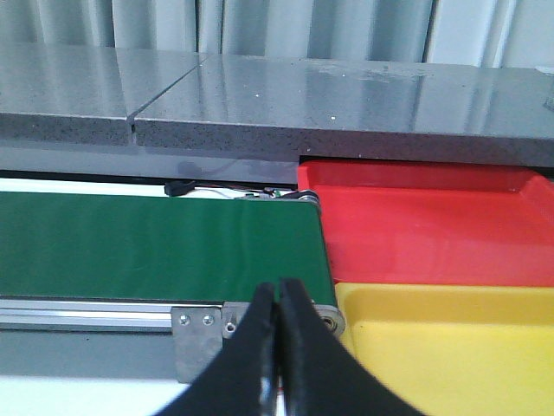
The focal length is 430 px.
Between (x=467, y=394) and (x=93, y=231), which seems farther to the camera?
(x=93, y=231)

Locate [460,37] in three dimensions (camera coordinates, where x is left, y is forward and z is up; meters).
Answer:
(-0.469, 1.086, 0.404)

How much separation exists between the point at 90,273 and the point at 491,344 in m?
0.32

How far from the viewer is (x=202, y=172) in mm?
598

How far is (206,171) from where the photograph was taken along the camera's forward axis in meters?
0.60

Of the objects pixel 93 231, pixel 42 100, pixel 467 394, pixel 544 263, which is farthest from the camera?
pixel 42 100

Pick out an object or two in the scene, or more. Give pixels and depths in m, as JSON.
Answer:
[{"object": "yellow tray", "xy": [451, 338], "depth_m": 0.351}, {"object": "red tray", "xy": [433, 225], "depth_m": 0.508}]

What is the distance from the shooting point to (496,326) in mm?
365

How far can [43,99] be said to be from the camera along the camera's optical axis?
615 millimetres

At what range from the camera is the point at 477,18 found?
1.06 metres

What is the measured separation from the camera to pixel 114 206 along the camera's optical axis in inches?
15.44

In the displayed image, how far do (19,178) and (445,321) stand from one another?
1.876 ft

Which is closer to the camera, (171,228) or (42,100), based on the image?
(171,228)

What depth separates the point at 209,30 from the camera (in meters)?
1.10

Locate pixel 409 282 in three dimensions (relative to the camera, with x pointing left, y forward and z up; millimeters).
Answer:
(-117, 370, -73)

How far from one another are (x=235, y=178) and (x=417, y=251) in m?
0.27

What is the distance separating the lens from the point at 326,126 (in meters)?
0.56

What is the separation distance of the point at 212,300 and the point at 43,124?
40.7 centimetres
